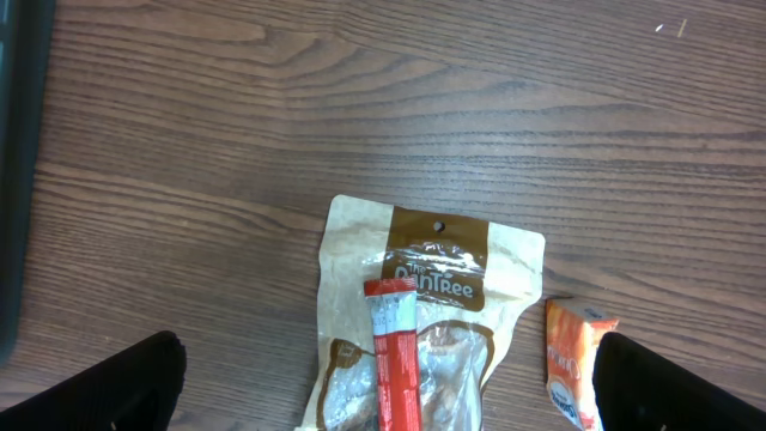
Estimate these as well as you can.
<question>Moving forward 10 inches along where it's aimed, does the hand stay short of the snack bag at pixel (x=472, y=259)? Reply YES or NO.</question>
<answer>NO</answer>
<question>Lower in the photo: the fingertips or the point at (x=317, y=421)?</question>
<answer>In the photo, the point at (x=317, y=421) appears lower than the fingertips.</answer>
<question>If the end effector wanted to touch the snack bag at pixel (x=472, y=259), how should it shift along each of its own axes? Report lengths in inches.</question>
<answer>It's 2 inches right, 3 inches down and 6 inches forward.</answer>
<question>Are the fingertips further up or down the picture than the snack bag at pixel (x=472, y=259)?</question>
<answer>The fingertips are further down in the picture.</answer>
